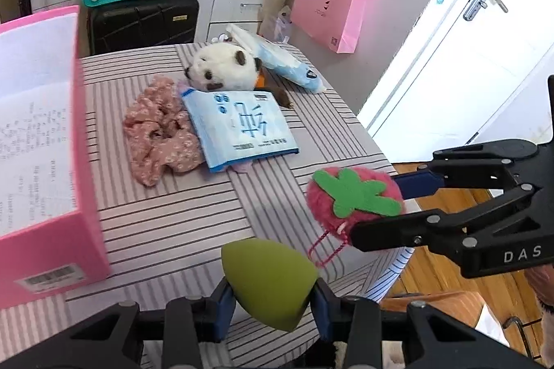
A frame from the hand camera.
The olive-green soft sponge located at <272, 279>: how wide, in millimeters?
Roughly 43 millimeters
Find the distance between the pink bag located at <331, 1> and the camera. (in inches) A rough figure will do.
Roughly 33 inches
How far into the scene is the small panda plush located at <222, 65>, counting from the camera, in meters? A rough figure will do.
Roughly 0.30 meters
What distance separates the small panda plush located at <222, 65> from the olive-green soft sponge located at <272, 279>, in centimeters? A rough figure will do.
Roughly 25 centimeters
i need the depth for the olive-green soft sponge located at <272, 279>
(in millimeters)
Roughly 133 millimeters
